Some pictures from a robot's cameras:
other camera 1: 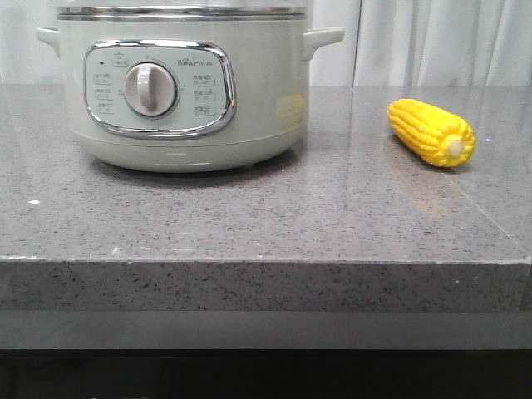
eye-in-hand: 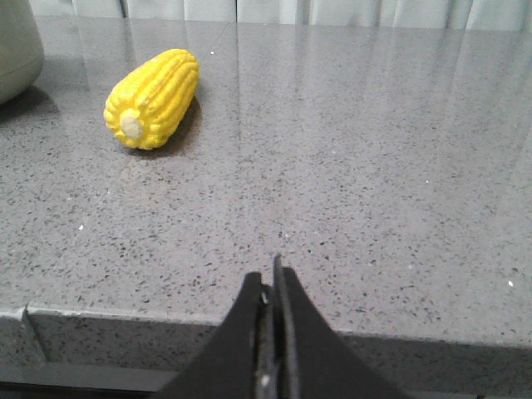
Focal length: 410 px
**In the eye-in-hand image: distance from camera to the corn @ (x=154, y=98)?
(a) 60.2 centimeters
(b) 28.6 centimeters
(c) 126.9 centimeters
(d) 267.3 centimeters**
(b)

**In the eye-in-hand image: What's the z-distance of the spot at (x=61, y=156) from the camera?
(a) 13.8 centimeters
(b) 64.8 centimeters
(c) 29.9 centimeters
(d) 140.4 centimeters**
(c)

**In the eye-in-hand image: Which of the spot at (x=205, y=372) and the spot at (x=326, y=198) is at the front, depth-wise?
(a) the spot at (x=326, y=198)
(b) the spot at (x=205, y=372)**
(b)

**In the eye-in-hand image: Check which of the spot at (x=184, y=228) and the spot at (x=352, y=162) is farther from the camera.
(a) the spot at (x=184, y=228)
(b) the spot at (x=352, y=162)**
(b)

